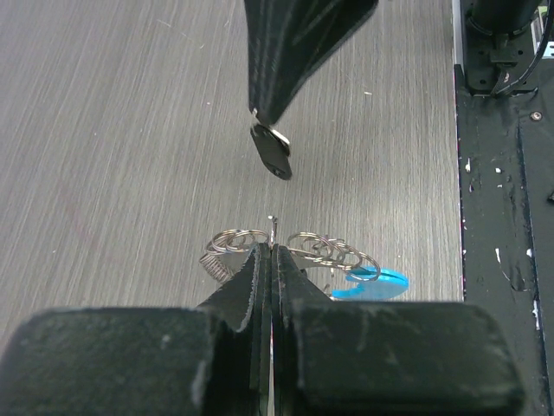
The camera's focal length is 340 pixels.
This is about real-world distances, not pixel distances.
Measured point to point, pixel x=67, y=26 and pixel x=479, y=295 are 65 cm apart.
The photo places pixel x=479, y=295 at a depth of 31 cm.
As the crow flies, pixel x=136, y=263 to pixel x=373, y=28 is 40 cm.
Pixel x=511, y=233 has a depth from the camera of 32 cm.
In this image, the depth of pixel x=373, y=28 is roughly 42 cm.
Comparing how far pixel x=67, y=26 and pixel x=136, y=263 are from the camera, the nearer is pixel x=136, y=263.
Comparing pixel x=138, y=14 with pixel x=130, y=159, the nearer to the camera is pixel x=130, y=159.
